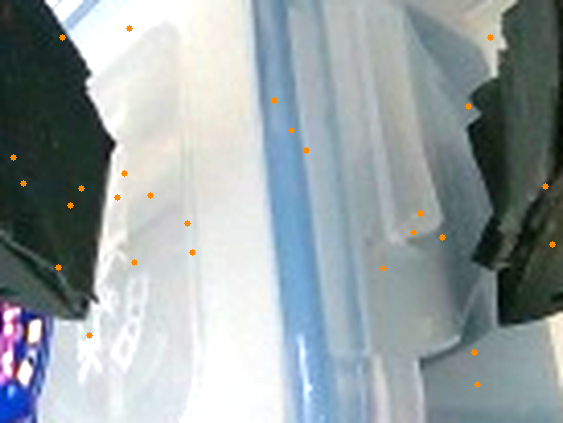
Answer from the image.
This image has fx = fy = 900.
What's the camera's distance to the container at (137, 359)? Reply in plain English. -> About 10.4 centimeters.
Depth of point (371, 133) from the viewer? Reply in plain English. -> Close to 9.2 centimeters.
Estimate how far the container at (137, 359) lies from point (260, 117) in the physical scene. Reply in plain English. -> It comes to 3.2 centimeters.
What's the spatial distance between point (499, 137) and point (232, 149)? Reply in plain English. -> Roughly 2.8 centimeters in a straight line.
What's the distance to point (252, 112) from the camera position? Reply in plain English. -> Point (252, 112) sits about 9.5 centimeters away.
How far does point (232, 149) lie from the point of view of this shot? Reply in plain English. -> The camera is 9.7 centimeters from point (232, 149).
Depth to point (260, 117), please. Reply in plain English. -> Its depth is about 9.4 centimeters.
